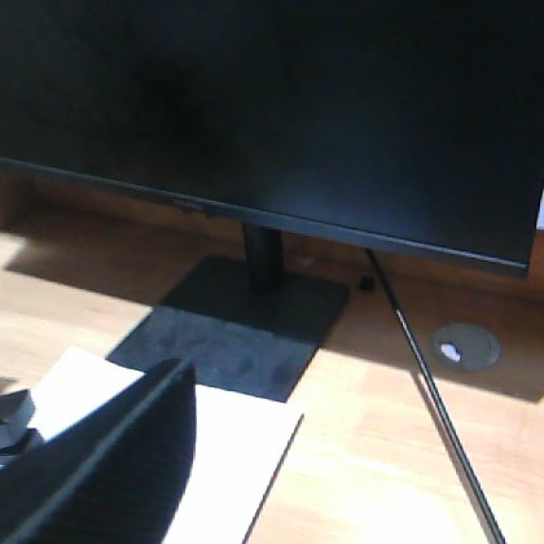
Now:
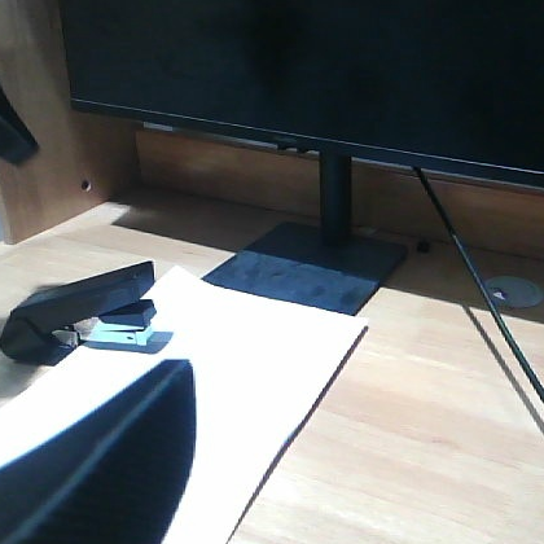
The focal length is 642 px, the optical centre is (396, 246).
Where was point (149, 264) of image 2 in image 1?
[26, 391]
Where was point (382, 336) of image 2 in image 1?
[320, 427]
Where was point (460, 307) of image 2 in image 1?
[408, 375]
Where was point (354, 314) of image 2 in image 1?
[286, 398]
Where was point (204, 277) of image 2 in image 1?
[108, 356]
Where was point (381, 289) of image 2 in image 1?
[319, 353]
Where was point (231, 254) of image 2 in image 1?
[144, 311]
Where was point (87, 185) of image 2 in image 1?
out of view
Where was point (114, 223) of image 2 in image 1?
[6, 267]
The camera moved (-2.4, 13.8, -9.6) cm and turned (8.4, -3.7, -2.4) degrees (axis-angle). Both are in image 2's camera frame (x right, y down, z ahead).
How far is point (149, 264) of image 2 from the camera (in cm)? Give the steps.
In image 1: (26, 391)
Lens distortion: small
Without the rotation = (26, 391) rotated by (-8.4, 3.7, 2.4) degrees = (57, 472)
Shift in y = 472 − 264 = 208 px
Pixels from centre = 472 − 246 = 226 px
Depth = (focal length × move down − pixels from centre × move ahead) / shift = (642 × 13.8 − 226 × (-9.6)) / 208 = (8859.6 − (-2169.6)) / 208 = 11029.2 / 208 = 53.0 cm
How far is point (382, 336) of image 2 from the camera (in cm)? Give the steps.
In image 1: (320, 427)
Lens distortion: small
Without the rotation = (320, 427) rotated by (-8.4, 3.7, 2.4) degrees = (349, 530)
Shift in y = 530 − 336 = 194 px
Pixels from centre = 530 − 246 = 284 px
Depth = (focal length × move down − pixels from centre × move ahead) / shift = (642 × 13.8 − 284 × (-9.6)) / 194 = (8859.6 − (-2726.4)) / 194 = 11586 / 194 = 59.7 cm
